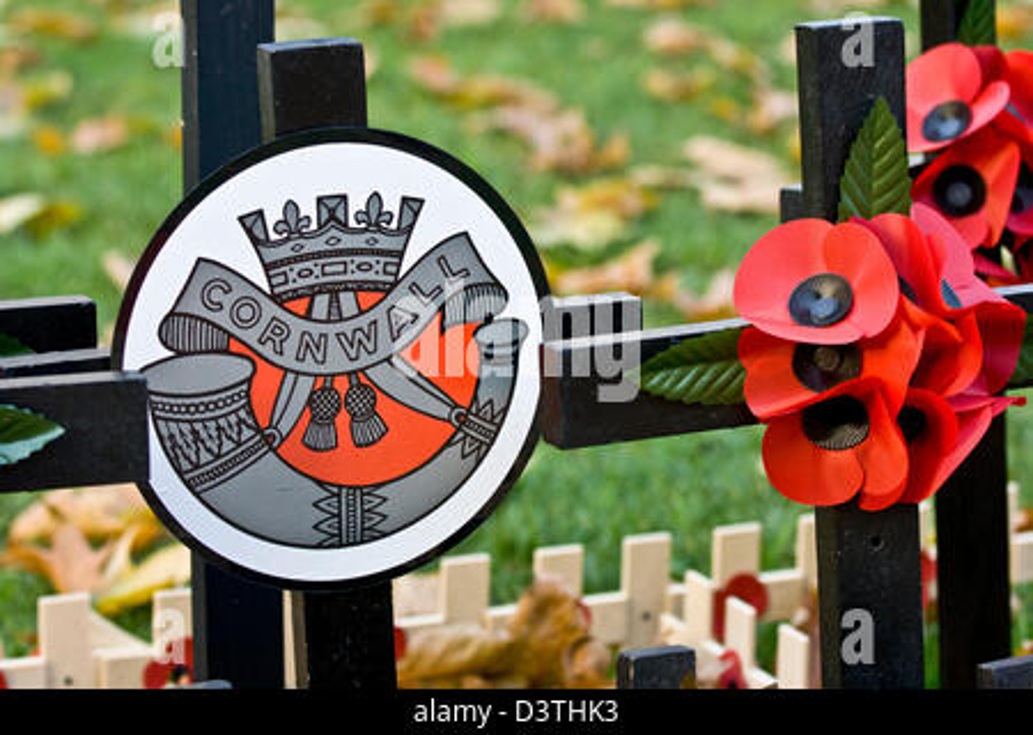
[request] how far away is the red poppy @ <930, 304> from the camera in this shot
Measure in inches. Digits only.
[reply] 36.3
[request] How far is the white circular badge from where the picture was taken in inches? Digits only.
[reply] 35.8
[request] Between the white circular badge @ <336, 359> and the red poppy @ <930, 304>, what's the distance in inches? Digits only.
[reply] 7.9
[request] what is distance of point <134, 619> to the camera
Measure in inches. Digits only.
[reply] 52.6
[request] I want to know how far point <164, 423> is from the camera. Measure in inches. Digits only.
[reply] 35.1
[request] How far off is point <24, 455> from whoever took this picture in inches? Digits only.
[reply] 33.1
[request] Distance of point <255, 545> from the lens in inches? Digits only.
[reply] 35.6
